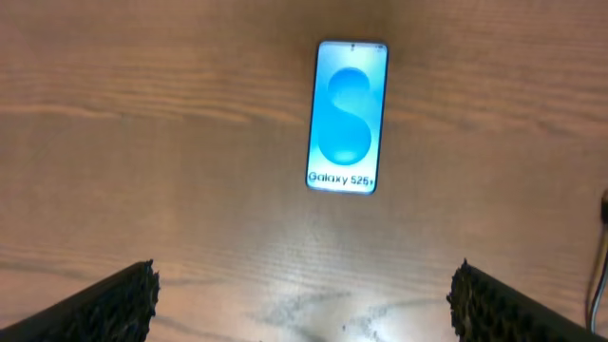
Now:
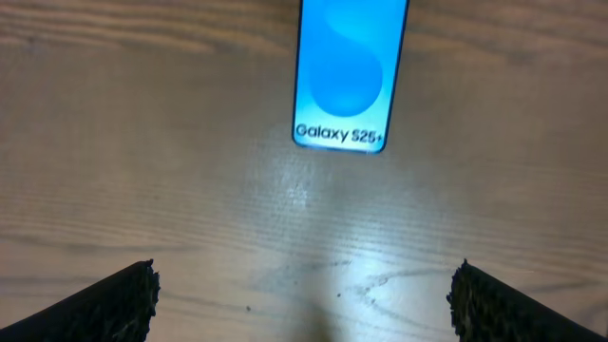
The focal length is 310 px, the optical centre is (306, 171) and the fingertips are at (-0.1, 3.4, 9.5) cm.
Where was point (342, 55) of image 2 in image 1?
[342, 122]
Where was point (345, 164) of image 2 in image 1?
[345, 206]
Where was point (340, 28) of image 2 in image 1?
[340, 105]
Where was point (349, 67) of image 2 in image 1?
[347, 130]
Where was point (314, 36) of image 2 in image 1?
[323, 109]
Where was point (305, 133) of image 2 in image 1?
[315, 178]
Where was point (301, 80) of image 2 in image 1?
[313, 139]
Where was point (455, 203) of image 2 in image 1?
[435, 237]
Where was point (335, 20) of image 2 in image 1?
[337, 99]
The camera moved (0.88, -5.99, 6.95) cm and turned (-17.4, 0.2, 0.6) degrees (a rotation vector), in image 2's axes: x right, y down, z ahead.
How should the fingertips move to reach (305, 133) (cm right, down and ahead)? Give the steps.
Match in image 1: (315, 178)
Lens distortion: small
Corrected for the turn = (315, 178) rotated by (17.4, -0.2, -0.6) degrees = (314, 81)
Shift in y = 81 − 133 = -52 px
Pixels from centre = 81 − 171 = -90 px
Depth = (focal length × move down − pixels from centre × move ahead) / shift = (310 × (-5.99) − (-90) × 6.95) / (-52) = (-1856.9 − (-625.5)) / (-52) = -1231.4 / (-52) = 23.7 cm
Right of the camera = (x − centre x) × depth / focal length = (305 − 306) × 23.7 / 310 = -0.1 cm
Down from the camera = (y − centre y) × depth / focal length = (133 − 171) × 23.7 / 310 = -2.9 cm
Offset = (right, down, depth) − fingertips = (-0.1, -2.9, 23.7) − (-0.1, 3.4, 9.5) = (0.0, -6.3, 14.2) cm
Would the fingertips close on that exact spot? no
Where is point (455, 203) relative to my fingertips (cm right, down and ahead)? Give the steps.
Match in image 1: (435, 237)
Lens distortion: small
Corrected for the turn = (435, 237) rotated by (17.4, -0.2, -0.6) degrees = (432, 140)
Shift in y = 140 − 203 = -63 px
Pixels from centre = 140 − 171 = -31 px
Depth = (focal length × move down − pixels from centre × move ahead) / shift = (310 × (-5.99) − (-31) × 6.95) / (-63) = (-1856.9 − (-215.45)) / (-63) = -1641.45 / (-63) = 26.1 cm
Right of the camera = (x − centre x) × depth / focal length = (455 − 306) × 26.1 / 310 = 12.5 cm
Down from the camera = (y − centre y) × depth / focal length = (203 − 171) × 26.1 / 310 = 2.7 cm
Offset = (right, down, depth) − fingertips = (12.5, 2.7, 26.1) − (-0.1, 3.4, 9.5) = (12.6, -0.7, 16.6) cm
Would the fingertips close on that exact spot? no
